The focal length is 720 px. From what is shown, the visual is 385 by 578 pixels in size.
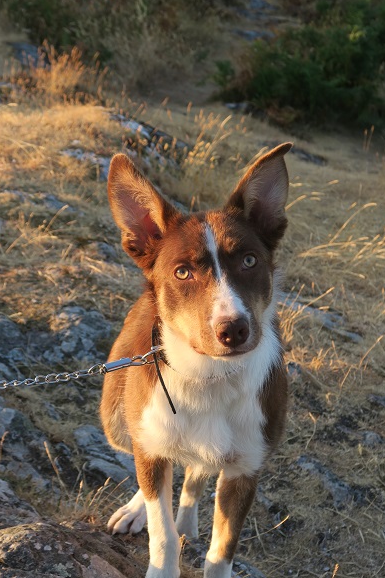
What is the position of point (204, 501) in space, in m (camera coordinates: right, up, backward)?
(0.07, -1.17, -3.96)

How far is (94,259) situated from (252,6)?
13234 mm

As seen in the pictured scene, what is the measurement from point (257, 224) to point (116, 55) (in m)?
10.1

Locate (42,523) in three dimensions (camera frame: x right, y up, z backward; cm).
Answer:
(-53, -82, -252)

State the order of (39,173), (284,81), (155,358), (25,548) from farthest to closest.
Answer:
(284,81) > (39,173) > (155,358) > (25,548)

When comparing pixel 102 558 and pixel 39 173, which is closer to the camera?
pixel 102 558

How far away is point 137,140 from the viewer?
749 cm

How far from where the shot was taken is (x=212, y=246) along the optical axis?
2.53m

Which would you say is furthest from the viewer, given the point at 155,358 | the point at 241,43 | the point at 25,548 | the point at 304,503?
the point at 241,43

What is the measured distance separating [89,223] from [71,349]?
69.3 inches

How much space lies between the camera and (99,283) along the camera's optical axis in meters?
5.27

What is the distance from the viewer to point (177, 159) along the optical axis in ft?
25.6

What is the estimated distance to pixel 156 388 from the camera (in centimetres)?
270

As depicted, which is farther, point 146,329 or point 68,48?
point 68,48

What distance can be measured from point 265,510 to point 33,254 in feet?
8.57

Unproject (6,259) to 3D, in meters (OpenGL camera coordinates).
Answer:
(-1.37, 0.22, -5.28)

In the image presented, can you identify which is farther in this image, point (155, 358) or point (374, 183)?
point (374, 183)

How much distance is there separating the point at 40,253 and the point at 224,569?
128 inches

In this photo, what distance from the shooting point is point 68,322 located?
4725mm

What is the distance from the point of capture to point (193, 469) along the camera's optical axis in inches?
112

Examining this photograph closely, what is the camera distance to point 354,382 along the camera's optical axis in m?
4.92

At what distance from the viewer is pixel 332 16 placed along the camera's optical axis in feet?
45.6

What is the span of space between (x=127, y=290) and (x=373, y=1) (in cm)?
1257
